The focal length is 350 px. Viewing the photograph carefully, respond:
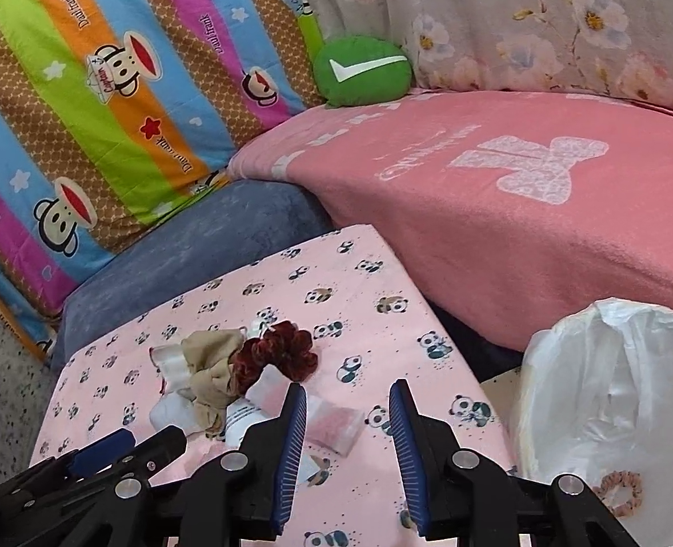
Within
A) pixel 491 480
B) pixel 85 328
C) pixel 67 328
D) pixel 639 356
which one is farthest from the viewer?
pixel 67 328

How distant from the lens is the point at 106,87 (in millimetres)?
726

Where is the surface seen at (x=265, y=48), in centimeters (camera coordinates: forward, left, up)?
(101.0, 24.1, 76.6)

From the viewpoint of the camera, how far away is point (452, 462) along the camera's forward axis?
2.86 inches

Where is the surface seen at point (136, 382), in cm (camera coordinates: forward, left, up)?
(42.3, 28.3, -14.5)

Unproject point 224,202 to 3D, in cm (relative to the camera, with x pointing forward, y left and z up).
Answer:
(94.9, 31.2, 20.3)

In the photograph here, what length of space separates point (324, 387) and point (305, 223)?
1.920 ft

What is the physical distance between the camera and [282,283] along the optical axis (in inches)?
19.24

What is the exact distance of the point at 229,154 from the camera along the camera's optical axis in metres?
1.09

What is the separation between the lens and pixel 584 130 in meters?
0.52

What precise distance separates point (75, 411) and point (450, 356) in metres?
0.56

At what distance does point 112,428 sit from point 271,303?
27.7 cm

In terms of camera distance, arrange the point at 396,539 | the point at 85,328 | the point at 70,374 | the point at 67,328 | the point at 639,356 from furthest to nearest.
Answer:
the point at 67,328 > the point at 85,328 > the point at 70,374 > the point at 639,356 > the point at 396,539

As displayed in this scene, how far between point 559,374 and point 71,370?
2.547 feet

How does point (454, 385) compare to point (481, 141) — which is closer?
point (454, 385)

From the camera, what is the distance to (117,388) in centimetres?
42.9

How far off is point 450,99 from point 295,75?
55.6 centimetres

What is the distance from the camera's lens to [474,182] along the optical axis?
18.13 inches

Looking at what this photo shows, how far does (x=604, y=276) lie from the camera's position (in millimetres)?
315

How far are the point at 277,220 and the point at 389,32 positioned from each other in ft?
2.88

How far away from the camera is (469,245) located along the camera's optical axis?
1.555 ft

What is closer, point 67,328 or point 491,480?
point 491,480
